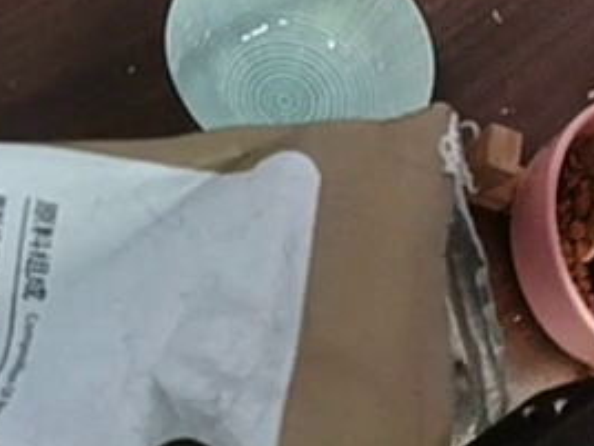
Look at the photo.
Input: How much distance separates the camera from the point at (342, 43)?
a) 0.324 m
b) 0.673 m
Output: a) 0.324 m
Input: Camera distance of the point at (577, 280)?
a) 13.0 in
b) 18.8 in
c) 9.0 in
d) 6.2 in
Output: a) 13.0 in
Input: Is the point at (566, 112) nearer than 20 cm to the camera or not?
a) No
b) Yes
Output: a) No
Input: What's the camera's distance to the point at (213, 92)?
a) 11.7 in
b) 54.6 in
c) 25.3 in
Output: a) 11.7 in
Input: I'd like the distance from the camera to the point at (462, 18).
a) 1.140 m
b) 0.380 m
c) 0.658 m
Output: b) 0.380 m
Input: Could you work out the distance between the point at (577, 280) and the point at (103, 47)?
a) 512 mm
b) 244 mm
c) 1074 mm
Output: b) 244 mm
